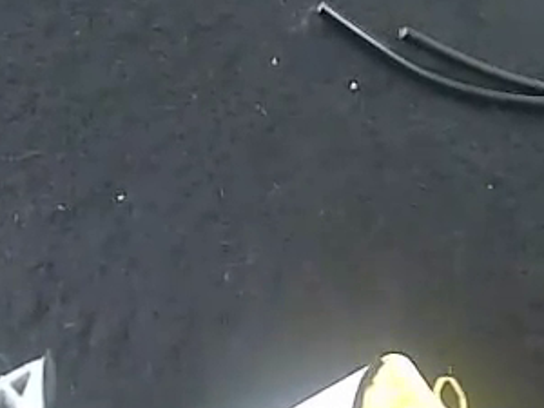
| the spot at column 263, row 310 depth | 0.197m |
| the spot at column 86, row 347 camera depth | 0.183m |
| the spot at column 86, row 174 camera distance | 0.204m |
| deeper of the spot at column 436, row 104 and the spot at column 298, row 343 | the spot at column 436, row 104 |
